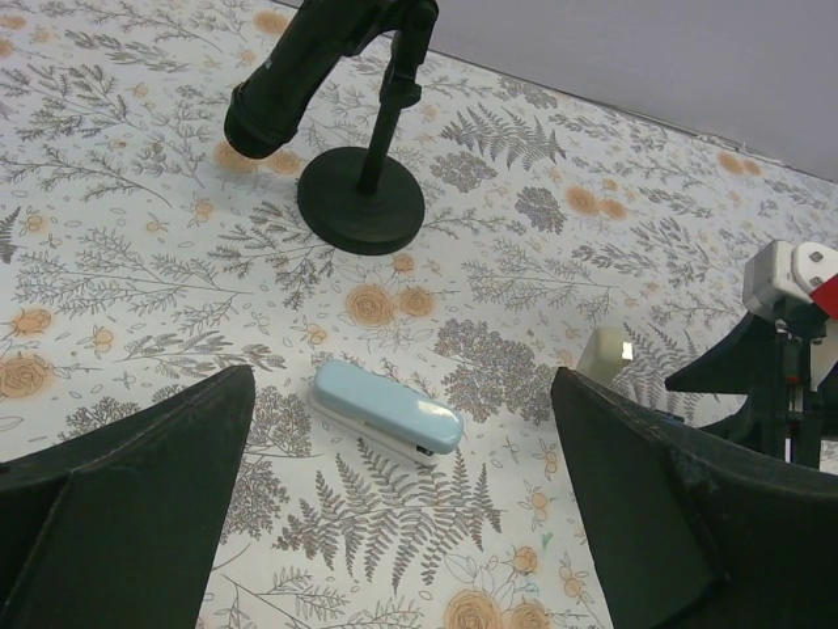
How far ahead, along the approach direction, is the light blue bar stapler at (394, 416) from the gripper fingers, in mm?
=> 83mm
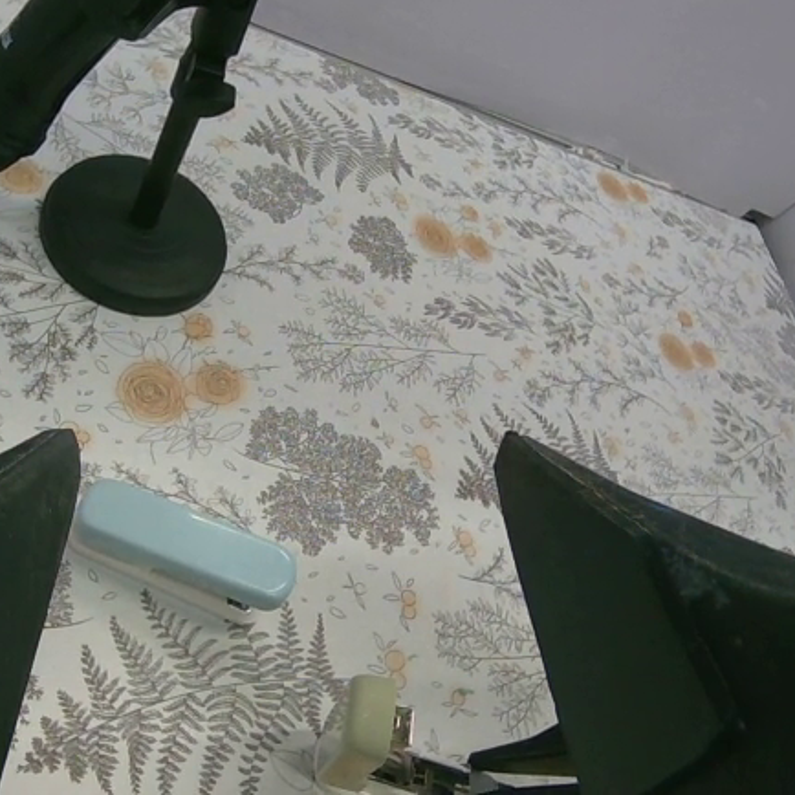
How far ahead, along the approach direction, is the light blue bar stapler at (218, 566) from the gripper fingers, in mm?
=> 53mm
